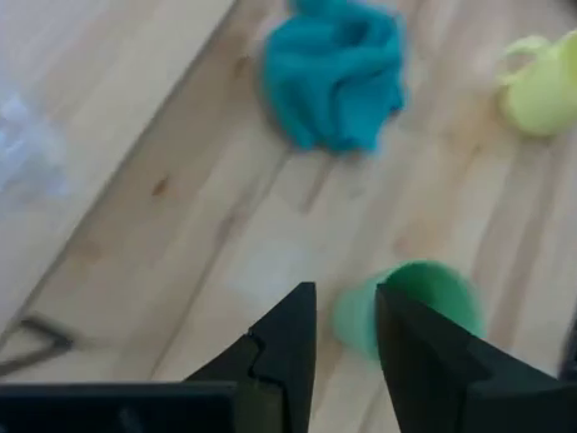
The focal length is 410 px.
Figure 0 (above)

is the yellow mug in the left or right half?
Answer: Right.
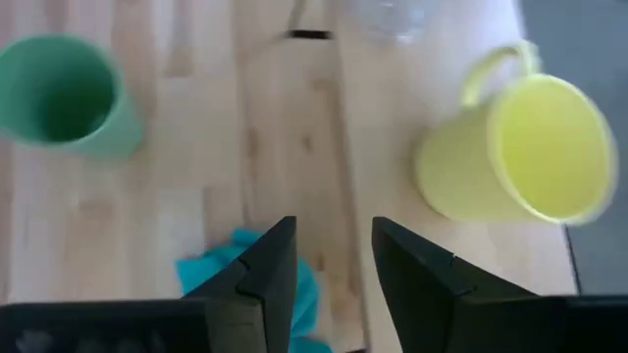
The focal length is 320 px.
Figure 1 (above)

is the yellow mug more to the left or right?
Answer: Right.
